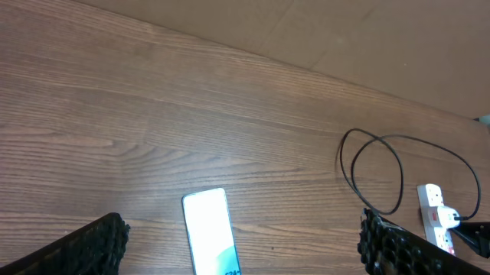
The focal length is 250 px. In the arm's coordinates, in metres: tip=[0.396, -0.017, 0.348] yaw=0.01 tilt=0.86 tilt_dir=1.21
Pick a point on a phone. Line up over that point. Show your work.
Phone: at (207, 214)
Where the gripper would land: (160, 221)
Gap right in the picture ≈ 0.074 m
Gap up in the picture ≈ 0.013 m
Picture right, in the arm's axes = (cos(yaw), sin(yaw)) = (cos(0.01), sin(0.01)) = (1.000, 0.010)
Picture up, in the arm's axes = (-sin(yaw), cos(yaw)) = (-0.010, 1.000)
Move = gap right · picture right + gap up · picture up = 0.074 · (1.000, 0.010) + 0.013 · (-0.010, 1.000) = (0.074, 0.014) m
Goal = tip + move = (0.396, -0.017) + (0.074, 0.014) = (0.470, -0.003) m
Distance to move = √(0.074² + 0.014²) = 0.075 m
Lined up already (within 0.02 m)? 0.075 ≥ 0.02, so no
